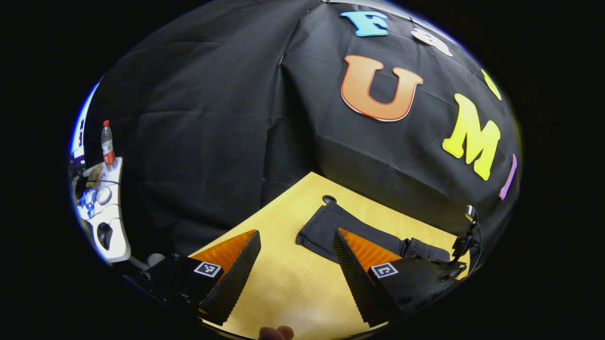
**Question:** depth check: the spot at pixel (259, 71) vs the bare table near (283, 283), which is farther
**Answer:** The spot at pixel (259, 71) is farther.

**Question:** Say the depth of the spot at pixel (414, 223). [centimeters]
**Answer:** Maybe 47.1cm.

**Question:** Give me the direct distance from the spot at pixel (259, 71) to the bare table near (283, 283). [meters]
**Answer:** ~0.823m

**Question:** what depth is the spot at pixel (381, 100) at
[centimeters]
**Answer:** 44.1cm.

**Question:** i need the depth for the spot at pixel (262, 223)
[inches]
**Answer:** Roughly 13.5in.

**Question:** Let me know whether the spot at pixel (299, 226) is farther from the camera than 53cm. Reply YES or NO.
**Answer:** NO

